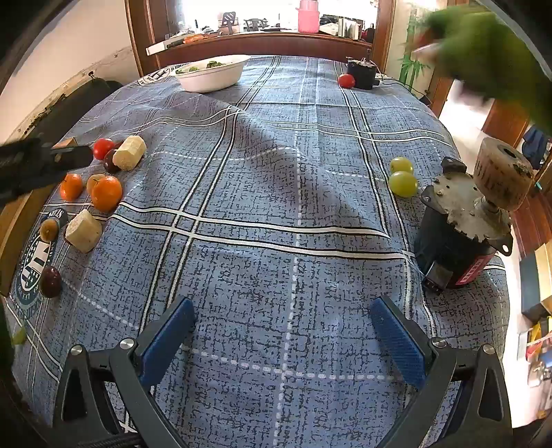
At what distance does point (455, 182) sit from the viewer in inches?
3.66

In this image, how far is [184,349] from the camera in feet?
0.316

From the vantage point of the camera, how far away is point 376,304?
0.327ft

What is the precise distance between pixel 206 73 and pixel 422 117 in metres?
0.329

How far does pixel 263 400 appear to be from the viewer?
0.083 m

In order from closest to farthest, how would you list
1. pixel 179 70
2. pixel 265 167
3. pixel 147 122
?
pixel 265 167, pixel 147 122, pixel 179 70

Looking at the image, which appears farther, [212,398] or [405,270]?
[405,270]

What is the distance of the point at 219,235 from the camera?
137 millimetres

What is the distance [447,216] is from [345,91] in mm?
313

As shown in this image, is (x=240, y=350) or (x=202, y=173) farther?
(x=202, y=173)

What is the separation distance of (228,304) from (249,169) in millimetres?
113

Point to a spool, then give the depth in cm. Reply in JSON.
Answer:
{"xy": [462, 224], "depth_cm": 7.8}

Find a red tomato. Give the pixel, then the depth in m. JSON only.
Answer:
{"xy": [346, 80], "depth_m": 0.301}

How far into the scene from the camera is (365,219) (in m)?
0.133

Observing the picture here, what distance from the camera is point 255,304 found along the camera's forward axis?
0.112m

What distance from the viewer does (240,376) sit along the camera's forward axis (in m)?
0.090

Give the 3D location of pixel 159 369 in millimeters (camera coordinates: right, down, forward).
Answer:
(-49, 53, 62)

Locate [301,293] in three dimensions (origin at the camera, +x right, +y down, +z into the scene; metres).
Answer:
(0.011, 0.031, 0.116)
